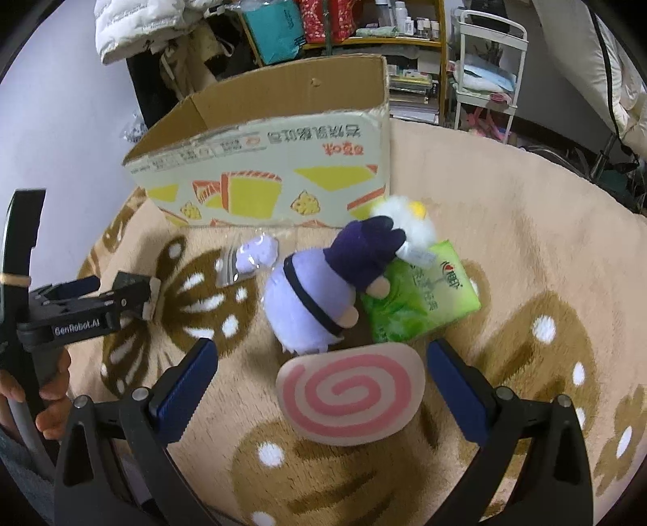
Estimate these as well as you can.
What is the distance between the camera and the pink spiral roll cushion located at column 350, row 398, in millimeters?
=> Around 113 mm.
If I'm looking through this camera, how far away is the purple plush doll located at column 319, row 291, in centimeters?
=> Estimated at 14.3 cm.
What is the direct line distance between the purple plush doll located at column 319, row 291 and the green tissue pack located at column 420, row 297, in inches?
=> Roughly 2.5 in.
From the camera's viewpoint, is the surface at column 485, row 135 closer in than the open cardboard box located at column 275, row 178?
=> no
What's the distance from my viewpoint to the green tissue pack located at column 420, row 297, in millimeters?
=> 148 mm from the camera.
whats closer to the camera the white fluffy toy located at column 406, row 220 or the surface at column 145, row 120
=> Looks like the white fluffy toy located at column 406, row 220.
